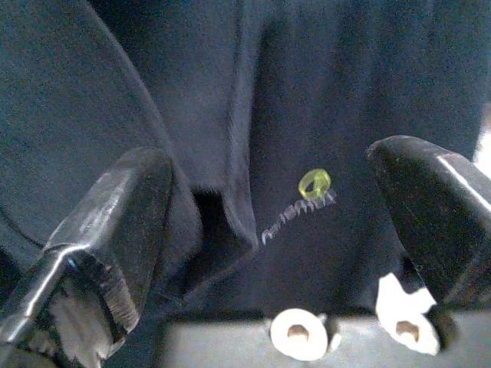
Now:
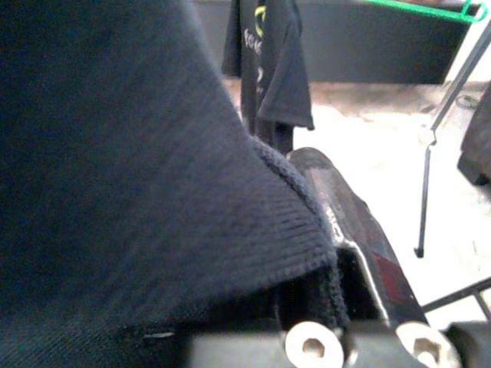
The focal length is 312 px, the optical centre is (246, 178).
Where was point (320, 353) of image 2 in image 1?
moved
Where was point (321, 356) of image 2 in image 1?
moved
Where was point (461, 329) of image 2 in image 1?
on the gripper
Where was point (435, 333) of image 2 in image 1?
on the gripper
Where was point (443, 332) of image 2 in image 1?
on the gripper
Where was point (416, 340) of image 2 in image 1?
on the gripper
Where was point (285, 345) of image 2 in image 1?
on the gripper
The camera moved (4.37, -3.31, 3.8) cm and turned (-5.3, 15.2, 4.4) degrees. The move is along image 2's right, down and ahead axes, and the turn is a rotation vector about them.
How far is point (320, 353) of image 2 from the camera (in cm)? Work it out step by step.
Same point in image 1: it moved, so can't triangulate
Depth ≈ 5.6 cm
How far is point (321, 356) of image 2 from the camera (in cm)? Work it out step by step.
Same point in image 1: it moved, so can't triangulate
Depth ≈ 5.7 cm
